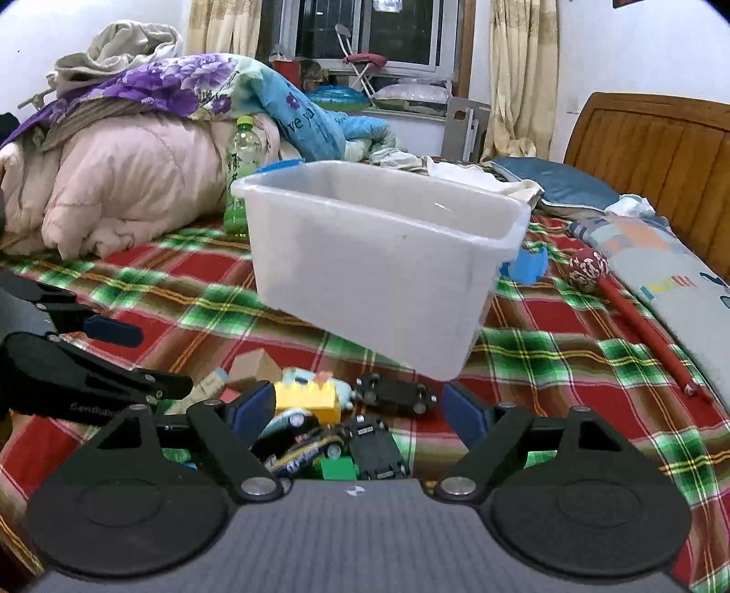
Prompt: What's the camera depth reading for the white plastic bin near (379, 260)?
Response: About 25.7 cm

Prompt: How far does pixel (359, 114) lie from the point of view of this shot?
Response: About 192.4 cm

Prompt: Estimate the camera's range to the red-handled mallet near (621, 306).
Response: About 39.0 cm

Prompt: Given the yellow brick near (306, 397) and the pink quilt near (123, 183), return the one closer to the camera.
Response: The yellow brick

